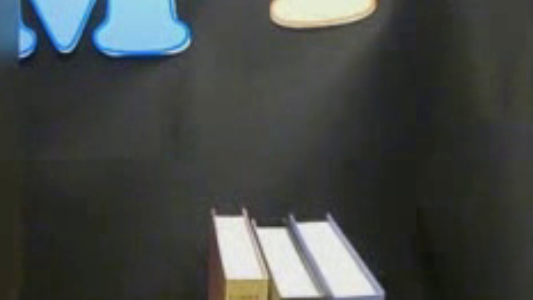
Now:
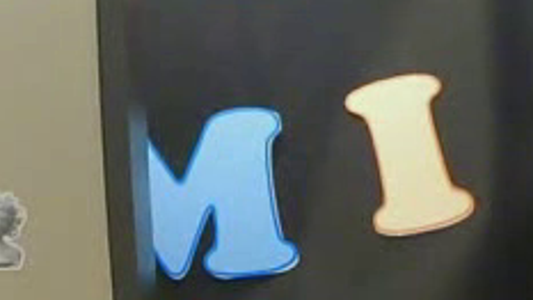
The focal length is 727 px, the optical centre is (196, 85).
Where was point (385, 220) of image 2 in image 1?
[283, 10]
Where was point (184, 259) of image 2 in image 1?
[73, 32]
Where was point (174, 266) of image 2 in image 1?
[63, 38]
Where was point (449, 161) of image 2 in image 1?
out of view
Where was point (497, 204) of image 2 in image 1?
[400, 6]
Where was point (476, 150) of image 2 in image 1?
out of view
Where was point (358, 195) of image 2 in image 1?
out of view
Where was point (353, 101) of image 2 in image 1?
out of view
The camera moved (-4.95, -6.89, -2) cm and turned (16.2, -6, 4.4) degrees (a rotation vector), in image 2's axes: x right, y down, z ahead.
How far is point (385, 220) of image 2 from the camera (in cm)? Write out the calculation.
Match in image 1: (283, 10)
Lens distortion: too large to triangulate
Depth ≈ 110.7 cm
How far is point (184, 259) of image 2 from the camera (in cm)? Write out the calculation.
Match in image 1: (73, 32)
Lens distortion: too large to triangulate
Depth ≈ 107.6 cm
